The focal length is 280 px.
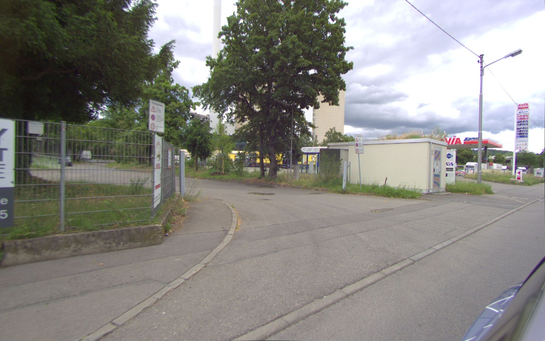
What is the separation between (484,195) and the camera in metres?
14.6

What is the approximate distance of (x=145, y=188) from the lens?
8.83 metres

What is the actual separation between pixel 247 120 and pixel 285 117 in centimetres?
276

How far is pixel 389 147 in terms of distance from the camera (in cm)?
1633

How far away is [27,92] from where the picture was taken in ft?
23.1

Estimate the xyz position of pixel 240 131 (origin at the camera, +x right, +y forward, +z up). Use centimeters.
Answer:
(-209, 2107, 258)

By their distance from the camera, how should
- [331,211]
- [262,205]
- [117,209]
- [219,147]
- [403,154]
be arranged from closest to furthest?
[117,209] → [331,211] → [262,205] → [403,154] → [219,147]

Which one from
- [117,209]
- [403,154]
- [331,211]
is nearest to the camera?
[117,209]

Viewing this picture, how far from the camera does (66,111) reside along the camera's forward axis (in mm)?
7693

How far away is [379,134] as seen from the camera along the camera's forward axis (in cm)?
1716

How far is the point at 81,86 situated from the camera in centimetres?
691

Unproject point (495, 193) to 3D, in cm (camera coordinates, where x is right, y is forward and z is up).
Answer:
(1350, 1681, -149)

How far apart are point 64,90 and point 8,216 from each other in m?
5.28

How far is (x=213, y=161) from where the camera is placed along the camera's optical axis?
30123 millimetres

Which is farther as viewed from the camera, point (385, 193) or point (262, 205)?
point (385, 193)

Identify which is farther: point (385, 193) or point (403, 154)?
point (403, 154)

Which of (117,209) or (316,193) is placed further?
(316,193)

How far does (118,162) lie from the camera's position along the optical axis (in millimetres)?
4361

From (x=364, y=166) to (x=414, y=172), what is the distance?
117 inches

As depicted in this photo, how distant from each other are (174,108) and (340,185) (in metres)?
22.9

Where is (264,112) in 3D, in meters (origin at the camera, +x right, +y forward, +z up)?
(-0.31, 19.03, 3.57)

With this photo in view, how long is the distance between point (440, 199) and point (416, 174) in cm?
245

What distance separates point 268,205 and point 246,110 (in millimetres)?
15272
